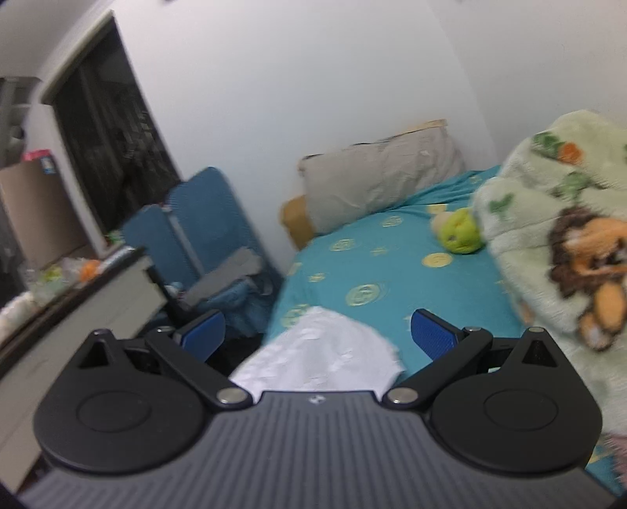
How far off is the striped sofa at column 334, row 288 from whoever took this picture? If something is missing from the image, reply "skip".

skip

